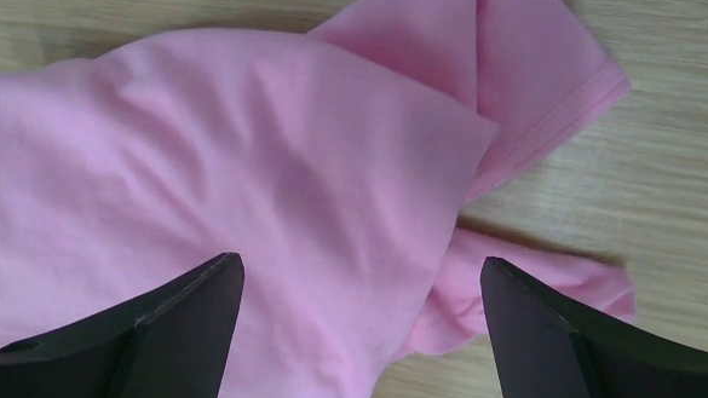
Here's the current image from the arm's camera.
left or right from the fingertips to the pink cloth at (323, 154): left
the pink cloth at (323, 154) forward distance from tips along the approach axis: 0.05 metres
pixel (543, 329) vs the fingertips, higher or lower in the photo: lower
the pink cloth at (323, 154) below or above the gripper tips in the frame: above
